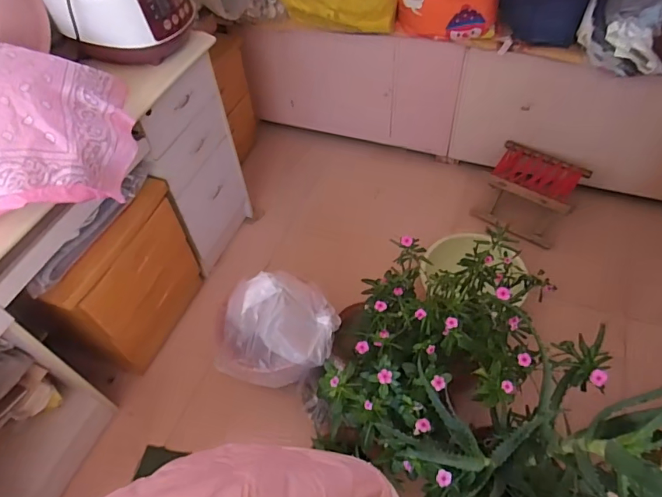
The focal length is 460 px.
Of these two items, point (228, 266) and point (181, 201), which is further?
point (228, 266)

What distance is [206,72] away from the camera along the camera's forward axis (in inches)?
51.43

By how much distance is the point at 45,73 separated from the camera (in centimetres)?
90.6

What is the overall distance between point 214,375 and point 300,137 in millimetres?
1123

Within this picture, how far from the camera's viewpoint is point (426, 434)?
91.9cm

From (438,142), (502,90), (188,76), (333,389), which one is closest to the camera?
(333,389)

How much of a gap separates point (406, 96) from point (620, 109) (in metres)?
0.726

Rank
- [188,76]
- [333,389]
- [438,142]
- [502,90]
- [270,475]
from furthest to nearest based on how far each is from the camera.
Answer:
1. [438,142]
2. [502,90]
3. [188,76]
4. [333,389]
5. [270,475]

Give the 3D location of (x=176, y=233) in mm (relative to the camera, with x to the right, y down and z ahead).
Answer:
(-465, -45, 1375)

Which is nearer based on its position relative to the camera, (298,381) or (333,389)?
(333,389)

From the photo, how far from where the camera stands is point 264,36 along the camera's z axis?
5.807 feet

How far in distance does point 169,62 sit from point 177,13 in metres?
0.120

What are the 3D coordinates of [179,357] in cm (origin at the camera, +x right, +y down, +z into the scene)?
(-48.6, 35.0, 146.1)

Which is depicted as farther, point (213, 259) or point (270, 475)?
point (213, 259)

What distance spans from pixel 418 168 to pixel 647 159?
2.639 feet

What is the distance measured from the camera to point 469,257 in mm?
1150

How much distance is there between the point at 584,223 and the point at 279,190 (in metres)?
1.194

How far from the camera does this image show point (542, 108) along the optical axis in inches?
64.06

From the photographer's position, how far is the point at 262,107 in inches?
80.50

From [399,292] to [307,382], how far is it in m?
0.387

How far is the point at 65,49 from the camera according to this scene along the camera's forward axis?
1.171 metres

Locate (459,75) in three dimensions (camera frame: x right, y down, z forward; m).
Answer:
(0.455, -0.609, 1.625)

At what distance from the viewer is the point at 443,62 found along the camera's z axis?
5.258 ft
